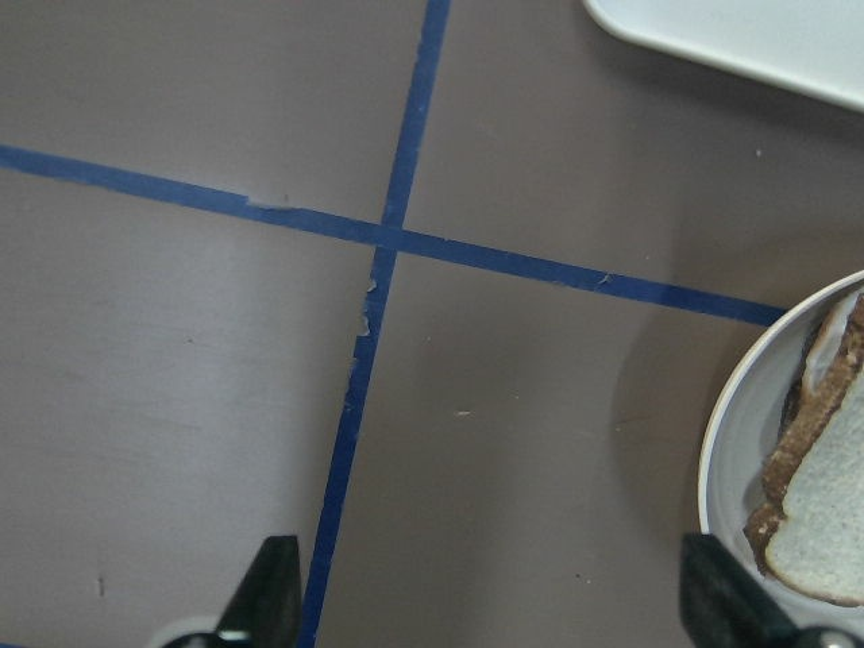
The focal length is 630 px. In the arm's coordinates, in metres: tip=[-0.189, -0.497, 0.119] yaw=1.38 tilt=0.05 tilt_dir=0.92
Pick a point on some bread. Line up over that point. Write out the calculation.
Bread: pixel (805, 533)
Spot straight below the gripper: (449, 408)
Error right in the picture ≈ 0.158 m
Error up in the picture ≈ -0.055 m
Picture right, in the arm's axes = (cos(yaw), sin(yaw)) = (cos(1.38), sin(1.38)) = (0.190, 0.982)
Picture up, in the arm's axes = (-sin(yaw), cos(yaw)) = (-0.982, 0.190)
Move = error right × picture right + error up × picture up = 0.158 × (0.190, 0.982) + (-0.055) × (-0.982, 0.190) = (0.084, 0.145) m
New position = tip + move = (-0.189, -0.497) + (0.084, 0.145) = (-0.105, -0.352) m
Distance to move = √(0.084² + 0.145²) = 0.168 m
Lined up before the move (within 0.02 m)? 0.168 ≥ 0.02, so no
